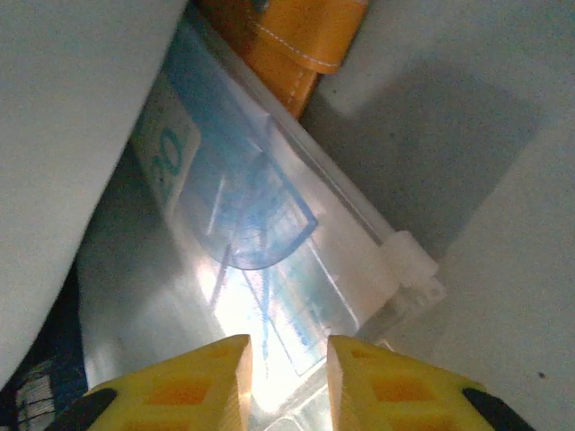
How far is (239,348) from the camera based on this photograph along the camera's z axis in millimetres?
80

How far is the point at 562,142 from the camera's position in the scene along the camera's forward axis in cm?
8.9

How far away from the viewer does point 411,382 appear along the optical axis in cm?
7.0

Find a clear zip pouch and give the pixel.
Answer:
(296, 251)

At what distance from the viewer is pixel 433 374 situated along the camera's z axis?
0.069m

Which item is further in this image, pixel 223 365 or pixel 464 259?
pixel 464 259

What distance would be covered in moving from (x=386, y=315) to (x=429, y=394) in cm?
2.8

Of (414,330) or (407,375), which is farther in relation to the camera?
(414,330)

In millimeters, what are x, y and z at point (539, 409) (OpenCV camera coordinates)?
(69, 52, 95)

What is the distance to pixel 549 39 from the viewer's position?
0.297 ft

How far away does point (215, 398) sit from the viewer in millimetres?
62

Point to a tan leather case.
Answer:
(287, 37)

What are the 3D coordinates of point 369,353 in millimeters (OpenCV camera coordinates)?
(18, 30, 79)

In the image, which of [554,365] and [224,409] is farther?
[554,365]

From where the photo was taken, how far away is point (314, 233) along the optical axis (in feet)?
0.332

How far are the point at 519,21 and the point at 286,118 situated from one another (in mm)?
69

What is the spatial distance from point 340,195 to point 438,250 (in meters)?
0.043

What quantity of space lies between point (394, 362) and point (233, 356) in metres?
0.034

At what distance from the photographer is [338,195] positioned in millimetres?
97
